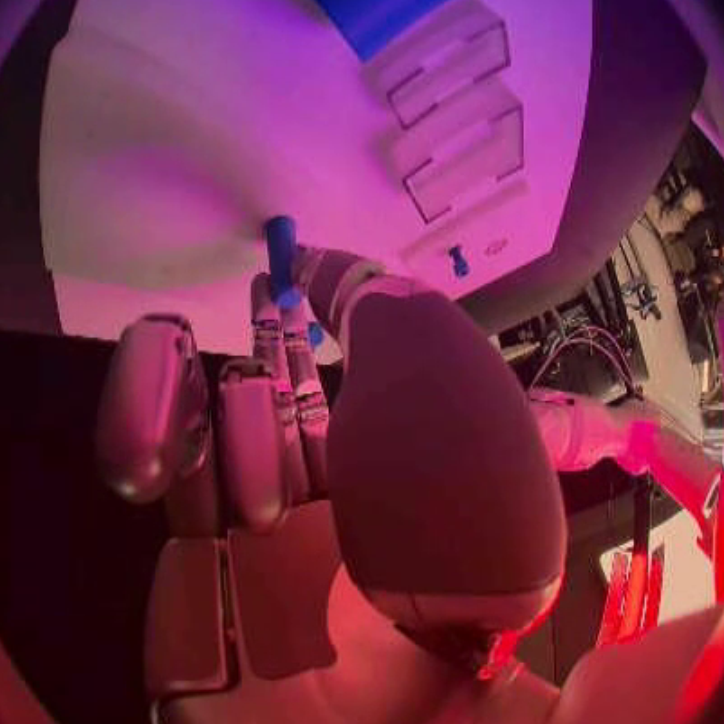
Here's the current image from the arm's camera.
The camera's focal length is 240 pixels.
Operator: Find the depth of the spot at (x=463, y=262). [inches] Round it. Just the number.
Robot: 7
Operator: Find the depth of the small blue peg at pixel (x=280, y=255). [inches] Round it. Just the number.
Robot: 4
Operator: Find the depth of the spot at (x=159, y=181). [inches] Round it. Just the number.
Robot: 3
